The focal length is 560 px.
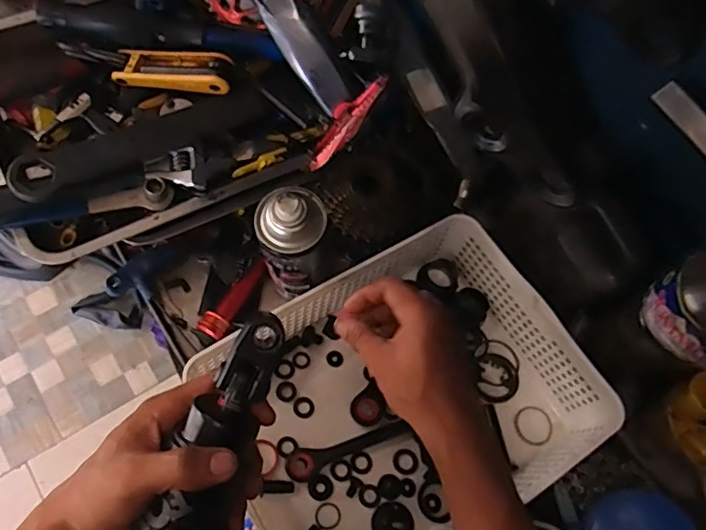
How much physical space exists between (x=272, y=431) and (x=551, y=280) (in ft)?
0.970

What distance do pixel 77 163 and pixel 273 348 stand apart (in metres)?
0.305

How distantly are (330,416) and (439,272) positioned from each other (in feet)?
0.676

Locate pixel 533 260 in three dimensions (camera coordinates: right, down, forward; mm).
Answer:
(166, -4, 540)

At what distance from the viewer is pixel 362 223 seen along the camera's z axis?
54.2 centimetres

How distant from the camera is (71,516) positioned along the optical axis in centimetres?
30.8

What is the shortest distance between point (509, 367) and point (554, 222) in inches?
6.52

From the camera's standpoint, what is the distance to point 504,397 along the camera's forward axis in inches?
23.02

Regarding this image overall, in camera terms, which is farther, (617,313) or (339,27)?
(339,27)

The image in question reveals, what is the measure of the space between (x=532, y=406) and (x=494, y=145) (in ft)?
1.415

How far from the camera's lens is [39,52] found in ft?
1.941

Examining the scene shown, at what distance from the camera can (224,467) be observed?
12.29 inches

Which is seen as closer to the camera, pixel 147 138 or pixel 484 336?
pixel 147 138

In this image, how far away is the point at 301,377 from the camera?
0.560 meters

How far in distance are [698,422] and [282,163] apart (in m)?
0.467

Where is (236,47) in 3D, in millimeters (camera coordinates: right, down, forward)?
(-127, -234, 602)

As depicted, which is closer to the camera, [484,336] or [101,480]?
[101,480]

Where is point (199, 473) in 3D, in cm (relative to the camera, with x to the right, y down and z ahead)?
(-8.8, 11.9, 30.7)

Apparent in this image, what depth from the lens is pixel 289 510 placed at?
0.498 meters

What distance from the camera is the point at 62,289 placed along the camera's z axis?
1.429 m

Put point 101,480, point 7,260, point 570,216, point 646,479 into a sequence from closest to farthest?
point 101,480
point 570,216
point 646,479
point 7,260

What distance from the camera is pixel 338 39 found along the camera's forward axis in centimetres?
61.4

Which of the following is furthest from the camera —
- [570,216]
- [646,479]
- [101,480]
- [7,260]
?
[7,260]
